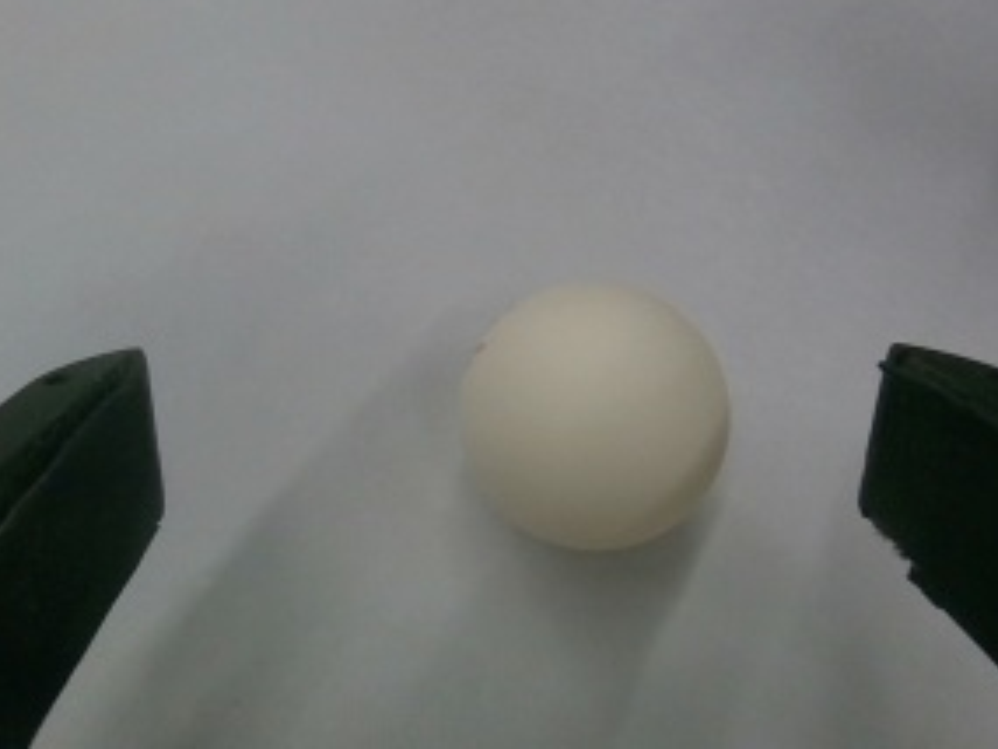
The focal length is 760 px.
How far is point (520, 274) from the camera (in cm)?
16.2
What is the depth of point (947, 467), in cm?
7.2
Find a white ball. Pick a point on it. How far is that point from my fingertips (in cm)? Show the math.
Where the fingertips would meet: at (499, 379), depth ≈ 11.4 cm
White ball: at (590, 390), depth ≈ 10.0 cm
Ahead = object depth − fingertip depth = 10.0 − 11.4 = -1.4 cm
Right of the fingertips ≈ 1.1 cm
Down from the fingertips ≈ 0.1 cm
Straight-line distance = √(ahead² + right² + down²) = √((-1.4)² + 1.1² + 0.1²) = 1.8 cm
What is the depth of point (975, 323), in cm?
16.6
